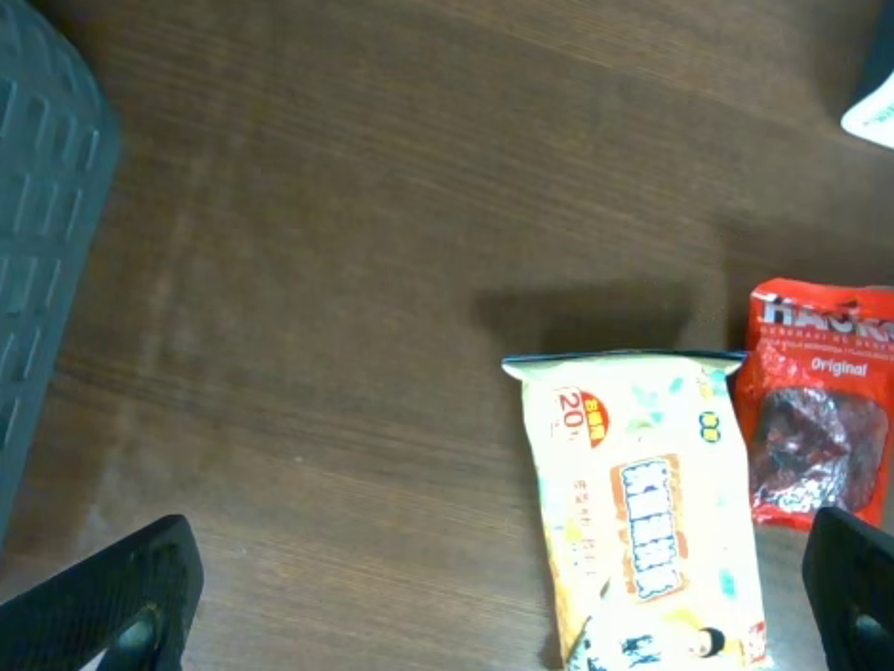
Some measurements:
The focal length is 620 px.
Query: Is the packet seen at <639, 448> leftwards compared to the claw? Return a boolean.
Result: false
Query: The dark grid-walled bin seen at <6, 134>: still ahead of the fingertips after they advance 20 in in the direction they face? Return a boolean.
Result: false
Query: What left-right and up-down translation of the end effector aligns it with the dark grid-walled bin, leaving depth alone (inches)?
Result: 7.6 left; 1.4 up
Query: Question for the scene: gripper goes 13 in ahead in its facing direction — is the packet seen at <639, 448> still beyond it? Return a boolean.
Result: false
